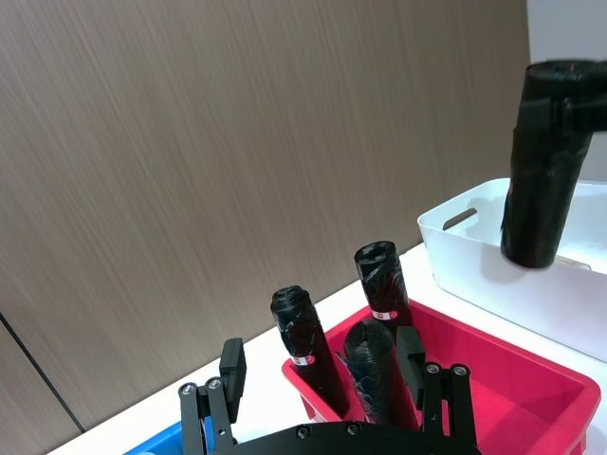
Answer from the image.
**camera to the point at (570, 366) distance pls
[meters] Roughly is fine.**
0.39 m

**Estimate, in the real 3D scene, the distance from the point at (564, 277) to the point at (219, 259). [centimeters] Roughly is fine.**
43 cm

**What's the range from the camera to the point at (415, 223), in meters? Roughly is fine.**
0.72 m

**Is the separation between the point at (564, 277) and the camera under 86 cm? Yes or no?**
yes

